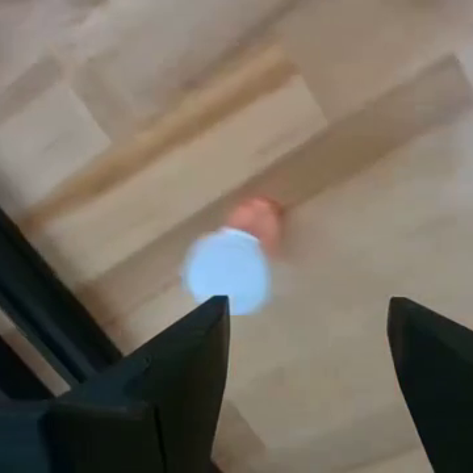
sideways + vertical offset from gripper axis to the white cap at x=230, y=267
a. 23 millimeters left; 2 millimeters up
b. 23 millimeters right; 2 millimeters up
a
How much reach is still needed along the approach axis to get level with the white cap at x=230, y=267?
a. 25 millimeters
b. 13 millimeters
a
